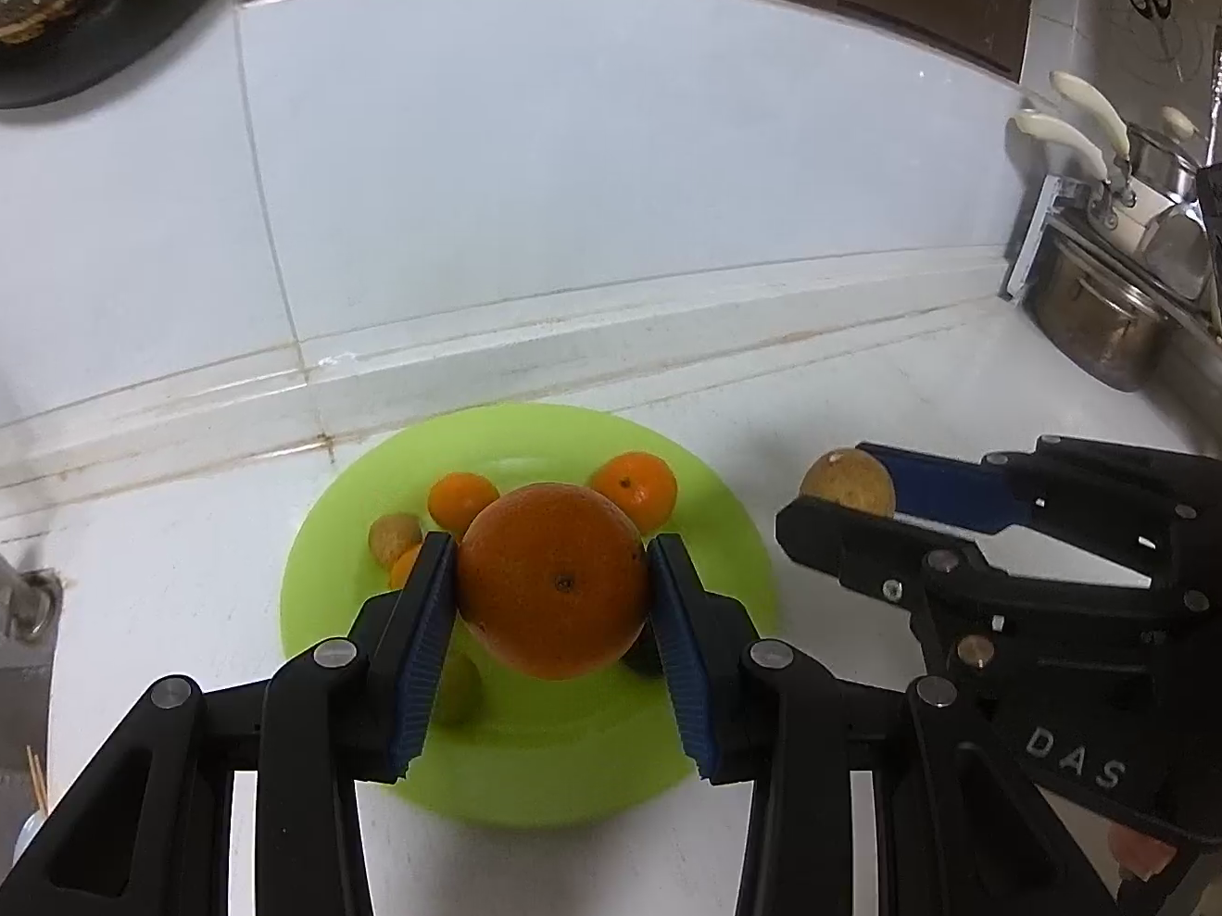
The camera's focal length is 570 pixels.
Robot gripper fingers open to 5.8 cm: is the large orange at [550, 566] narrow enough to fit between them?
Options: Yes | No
Yes
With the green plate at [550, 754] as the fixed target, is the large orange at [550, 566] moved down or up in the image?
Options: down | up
down
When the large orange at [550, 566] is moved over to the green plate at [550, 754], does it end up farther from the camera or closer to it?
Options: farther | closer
farther
